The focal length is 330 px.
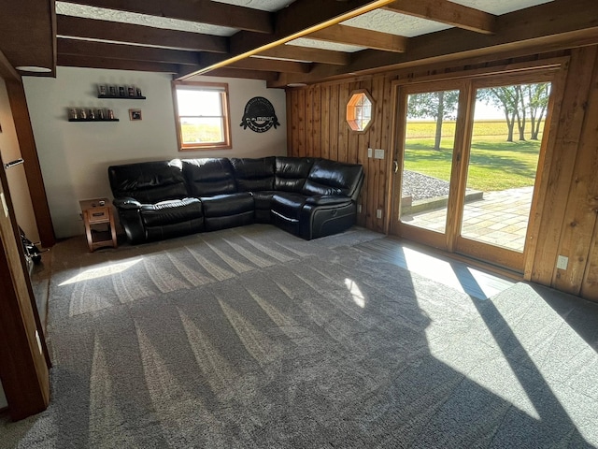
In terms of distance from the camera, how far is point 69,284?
3.28m

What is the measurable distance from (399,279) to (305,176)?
9.00ft

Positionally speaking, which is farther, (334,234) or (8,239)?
(334,234)

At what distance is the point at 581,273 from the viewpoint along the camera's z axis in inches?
113

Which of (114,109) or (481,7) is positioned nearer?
(481,7)

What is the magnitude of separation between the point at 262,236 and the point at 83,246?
7.68ft

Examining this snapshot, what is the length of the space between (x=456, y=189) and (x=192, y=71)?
3.62 meters

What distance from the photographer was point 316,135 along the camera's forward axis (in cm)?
577

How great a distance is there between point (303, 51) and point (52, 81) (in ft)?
11.0

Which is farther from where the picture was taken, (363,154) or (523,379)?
(363,154)

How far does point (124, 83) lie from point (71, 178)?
1552 mm

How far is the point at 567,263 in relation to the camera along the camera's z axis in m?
2.95

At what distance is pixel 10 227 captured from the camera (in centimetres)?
193

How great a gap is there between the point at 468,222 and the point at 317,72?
2856 millimetres

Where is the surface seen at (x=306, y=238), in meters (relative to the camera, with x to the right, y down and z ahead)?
(0.10, 0.18, 4.50)

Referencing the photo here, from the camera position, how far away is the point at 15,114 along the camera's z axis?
159 inches

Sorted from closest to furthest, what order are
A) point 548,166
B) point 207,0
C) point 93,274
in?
point 207,0 → point 548,166 → point 93,274

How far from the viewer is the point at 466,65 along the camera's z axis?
11.3 feet

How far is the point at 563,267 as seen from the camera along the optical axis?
2.98 meters

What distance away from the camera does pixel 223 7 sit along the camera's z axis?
2318 mm

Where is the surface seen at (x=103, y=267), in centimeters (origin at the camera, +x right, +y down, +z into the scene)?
(-219, 48, 371)

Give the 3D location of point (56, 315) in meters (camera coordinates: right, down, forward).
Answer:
(-1.99, 0.75, 2.72)

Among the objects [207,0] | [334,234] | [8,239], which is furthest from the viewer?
[334,234]
